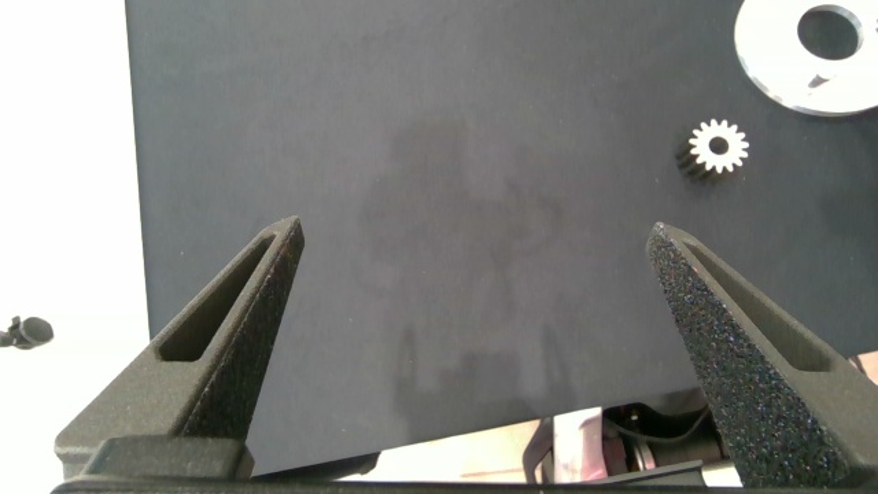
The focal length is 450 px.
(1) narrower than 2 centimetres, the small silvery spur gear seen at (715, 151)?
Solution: nope
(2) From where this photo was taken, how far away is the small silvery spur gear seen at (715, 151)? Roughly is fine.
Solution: 34 centimetres
